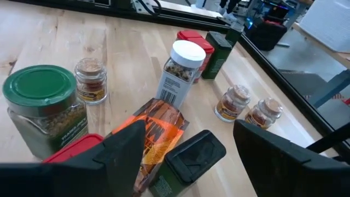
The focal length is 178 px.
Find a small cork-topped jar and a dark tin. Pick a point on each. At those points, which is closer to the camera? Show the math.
Small cork-topped jar: pixel (90, 81), depth ≈ 22.9 cm
Dark tin: pixel (188, 161), depth ≈ 15.3 cm
Compare the depths: 15.3 < 22.9
Closer to the camera: dark tin
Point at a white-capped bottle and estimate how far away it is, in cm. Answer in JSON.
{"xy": [179, 71], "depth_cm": 23.0}
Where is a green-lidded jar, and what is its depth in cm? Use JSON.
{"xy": [44, 106], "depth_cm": 12.1}
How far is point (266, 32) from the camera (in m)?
2.504
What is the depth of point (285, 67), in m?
2.463
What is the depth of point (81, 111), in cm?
15.8
